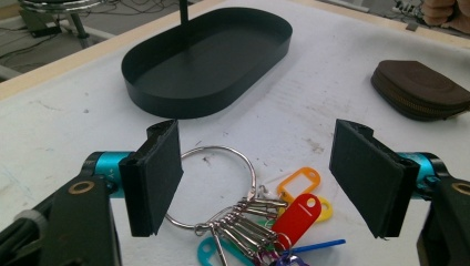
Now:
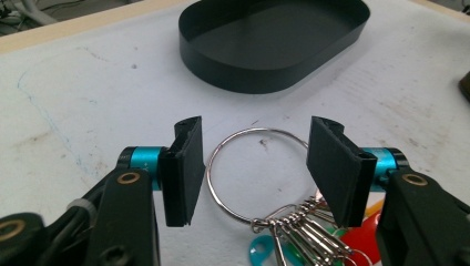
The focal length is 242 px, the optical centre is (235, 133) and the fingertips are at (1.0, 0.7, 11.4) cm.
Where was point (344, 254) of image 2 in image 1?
[271, 239]
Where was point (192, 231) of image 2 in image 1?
[148, 245]
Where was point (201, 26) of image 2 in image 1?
[146, 63]
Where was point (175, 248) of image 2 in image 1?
[134, 263]
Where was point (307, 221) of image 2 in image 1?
[241, 218]
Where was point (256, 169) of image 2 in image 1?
[201, 182]
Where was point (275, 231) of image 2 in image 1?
[214, 231]
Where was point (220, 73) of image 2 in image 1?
[165, 104]
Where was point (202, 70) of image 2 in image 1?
[149, 104]
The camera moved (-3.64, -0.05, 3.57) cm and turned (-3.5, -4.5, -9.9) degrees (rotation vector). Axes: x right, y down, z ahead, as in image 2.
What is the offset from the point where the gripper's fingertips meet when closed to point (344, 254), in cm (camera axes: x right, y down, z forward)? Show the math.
Match in image 1: (271, 239)
Lens distortion: small
Without the rotation = (271, 239) rotated by (3.5, 4.5, 9.9) degrees = (272, 229)
Disparity in x = 272 - 344 = -72 px
Pixels from centre = 272 - 235 = 37 px
Depth = (focal length * move right - pixels from centre * move ahead) / disparity = (242 * (-3.64) - 37 * 3.57) / (-72) = (-880.88 - 132.09) / (-72) = -1012.97 / (-72) = 14.1 cm
Right of the camera = (x - centre x) * depth / focal length = (344 - 235) * 14.1 / 242 = 6.4 cm
Down from the camera = (y - centre y) * depth / focal length = (254 - 133) * 14.1 / 242 = 7.0 cm
Offset = (right, down, depth) - fingertips = (6.4, 7.0, 14.1) - (1.0, 0.7, 11.4) = (5.4, 6.3, 2.7) cm
If I closed now, would that point be between the fingertips? no
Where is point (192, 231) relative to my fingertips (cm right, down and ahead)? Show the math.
Match in image 1: (148, 245)
Lens distortion: small
Without the rotation = (148, 245) rotated by (3.5, 4.5, 9.9) degrees = (155, 211)
Disparity in x = 155 - 192 = -37 px
Pixels from centre = 155 - 235 = -80 px
Depth = (focal length * move right - pixels from centre * move ahead) / disparity = (242 * (-3.64) - (-80) * 3.57) / (-37) = (-880.88 - (-285.6)) / (-37) = -595.28 / (-37) = 16.1 cm
Right of the camera = (x - centre x) * depth / focal length = (192 - 235) * 16.1 / 242 = -2.9 cm
Down from the camera = (y - centre y) * depth / focal length = (231 - 133) * 16.1 / 242 = 6.5 cm
Offset = (right, down, depth) - fingertips = (-2.9, 6.5, 16.1) - (1.0, 0.7, 11.4) = (-3.9, 5.8, 4.7) cm
If I closed now, would that point be between the fingertips? no
